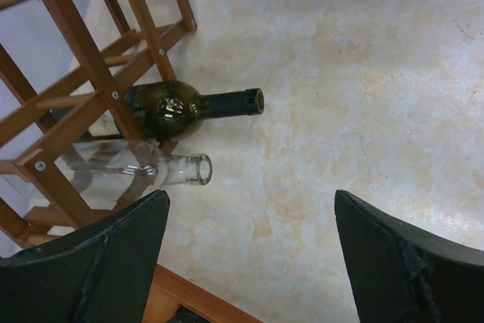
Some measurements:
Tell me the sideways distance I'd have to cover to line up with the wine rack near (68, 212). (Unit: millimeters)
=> 156 millimeters left
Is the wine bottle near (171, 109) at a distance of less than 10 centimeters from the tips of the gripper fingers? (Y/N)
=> N
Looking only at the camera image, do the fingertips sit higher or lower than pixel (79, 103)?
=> lower
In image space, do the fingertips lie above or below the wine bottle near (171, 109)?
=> below
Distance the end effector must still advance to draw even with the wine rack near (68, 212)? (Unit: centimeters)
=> ~4.4 centimeters
